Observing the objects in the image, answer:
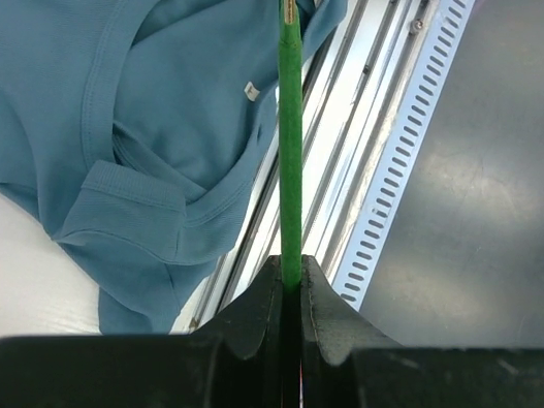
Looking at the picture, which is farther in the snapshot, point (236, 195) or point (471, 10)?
point (471, 10)

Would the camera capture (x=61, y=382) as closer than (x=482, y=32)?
Yes

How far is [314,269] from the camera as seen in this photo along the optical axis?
12.7cm

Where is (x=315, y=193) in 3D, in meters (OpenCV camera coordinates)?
(0.040, -0.009, 0.375)

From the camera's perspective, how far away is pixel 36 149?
261 mm

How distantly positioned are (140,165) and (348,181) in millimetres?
189

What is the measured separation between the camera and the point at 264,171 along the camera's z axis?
360mm

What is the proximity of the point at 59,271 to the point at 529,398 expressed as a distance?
1.119ft

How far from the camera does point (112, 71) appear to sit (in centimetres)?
27.6

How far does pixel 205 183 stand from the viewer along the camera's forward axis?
0.318 meters

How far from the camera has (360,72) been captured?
38.0cm

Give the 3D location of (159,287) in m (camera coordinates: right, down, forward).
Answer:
(-0.086, 0.064, 0.311)

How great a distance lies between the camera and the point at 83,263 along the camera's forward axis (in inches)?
12.21

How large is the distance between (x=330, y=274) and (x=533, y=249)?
0.878 feet

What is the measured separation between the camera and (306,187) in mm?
371

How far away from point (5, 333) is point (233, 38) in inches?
11.15

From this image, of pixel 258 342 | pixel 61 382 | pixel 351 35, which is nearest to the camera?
pixel 61 382
